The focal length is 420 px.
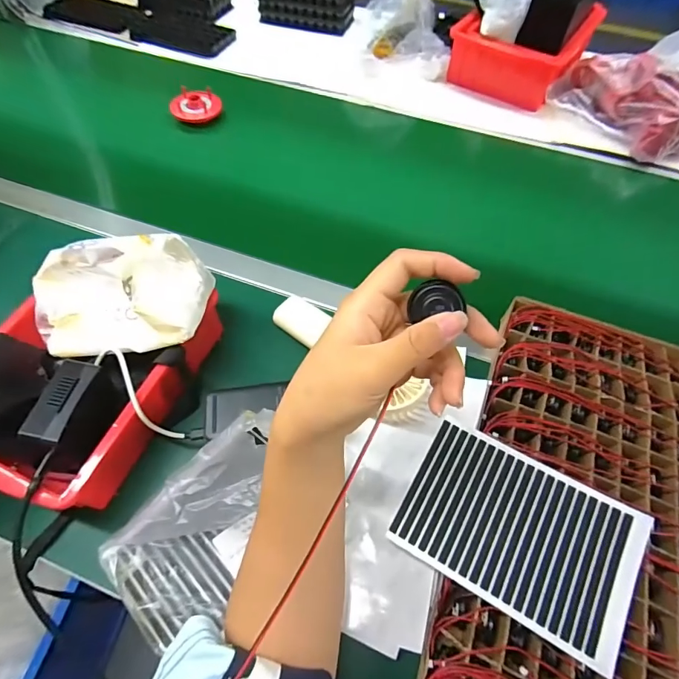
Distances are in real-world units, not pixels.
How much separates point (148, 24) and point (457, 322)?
1095mm

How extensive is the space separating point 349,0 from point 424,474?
3.231ft

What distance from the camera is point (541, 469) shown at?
374 millimetres

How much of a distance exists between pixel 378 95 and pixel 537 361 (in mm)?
580

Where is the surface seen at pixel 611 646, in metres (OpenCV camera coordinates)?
(0.201, 0.228, 0.310)

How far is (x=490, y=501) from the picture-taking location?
0.366 meters

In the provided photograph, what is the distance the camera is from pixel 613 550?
339 mm

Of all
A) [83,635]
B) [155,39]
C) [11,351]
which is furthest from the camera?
[155,39]

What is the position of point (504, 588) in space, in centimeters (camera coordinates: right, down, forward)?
(13.0, 19.7, 33.3)

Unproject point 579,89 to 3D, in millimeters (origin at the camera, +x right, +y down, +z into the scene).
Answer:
(434, -451, 756)

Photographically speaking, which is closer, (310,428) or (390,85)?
(310,428)

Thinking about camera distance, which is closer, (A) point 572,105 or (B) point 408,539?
(B) point 408,539

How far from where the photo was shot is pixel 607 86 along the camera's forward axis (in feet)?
2.287

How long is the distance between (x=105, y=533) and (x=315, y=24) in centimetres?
103.3

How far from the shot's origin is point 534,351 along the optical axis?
449 millimetres

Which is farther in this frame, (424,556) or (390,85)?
(390,85)

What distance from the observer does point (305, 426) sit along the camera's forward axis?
0.745 feet

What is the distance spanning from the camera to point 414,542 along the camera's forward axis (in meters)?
0.352

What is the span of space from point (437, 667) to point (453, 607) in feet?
0.140

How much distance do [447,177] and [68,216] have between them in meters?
0.764

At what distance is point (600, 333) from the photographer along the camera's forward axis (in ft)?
1.505

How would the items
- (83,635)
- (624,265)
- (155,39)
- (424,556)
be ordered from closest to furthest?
(424,556) → (83,635) → (155,39) → (624,265)

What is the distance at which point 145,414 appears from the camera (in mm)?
386
